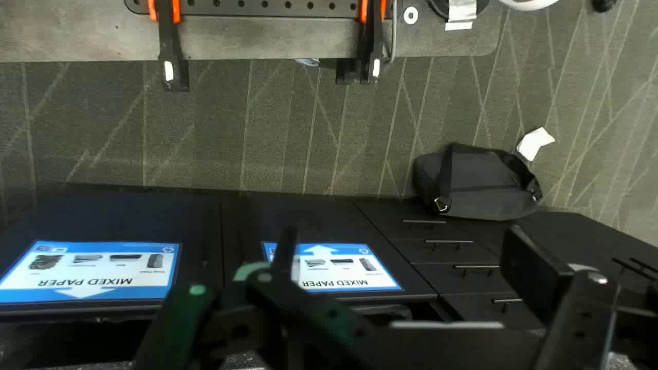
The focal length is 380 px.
pixel (x=348, y=299) depth: 76.0 cm
depth to pixel (x=488, y=113): 146.3 cm
pixel (x=498, y=238) depth from viewpoint: 119.9 cm
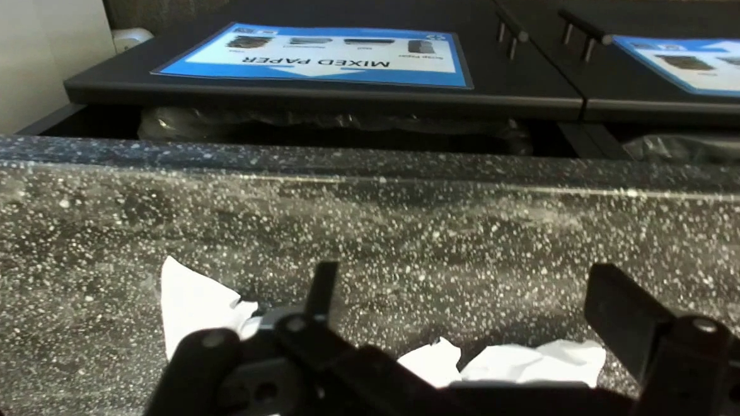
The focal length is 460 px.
pixel (x=497, y=135) depth: 41.5 cm
depth to pixel (x=603, y=65): 46.6 cm
pixel (x=359, y=35) depth from viewpoint: 56.4 cm
